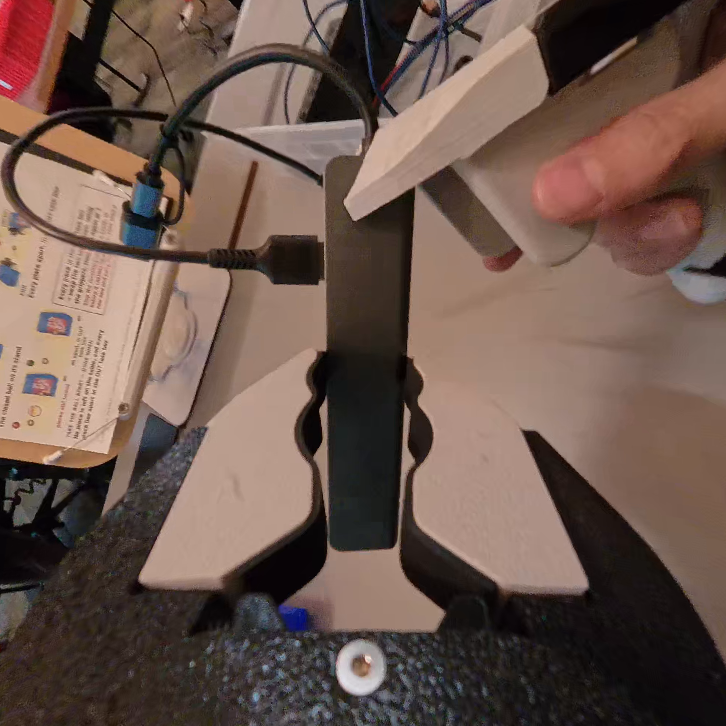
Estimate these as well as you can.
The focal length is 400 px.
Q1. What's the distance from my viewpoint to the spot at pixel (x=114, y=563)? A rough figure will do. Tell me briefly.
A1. Approximately 6cm.

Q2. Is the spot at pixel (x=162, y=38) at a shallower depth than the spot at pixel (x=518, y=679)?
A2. nope

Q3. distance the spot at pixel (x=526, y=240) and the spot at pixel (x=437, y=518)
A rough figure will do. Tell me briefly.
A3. Around 9cm.

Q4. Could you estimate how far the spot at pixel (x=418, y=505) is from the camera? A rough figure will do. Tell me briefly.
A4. It's 7cm away.

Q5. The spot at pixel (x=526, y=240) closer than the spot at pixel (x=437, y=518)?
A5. nope

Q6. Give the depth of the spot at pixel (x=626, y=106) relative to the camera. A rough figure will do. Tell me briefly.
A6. 11cm.

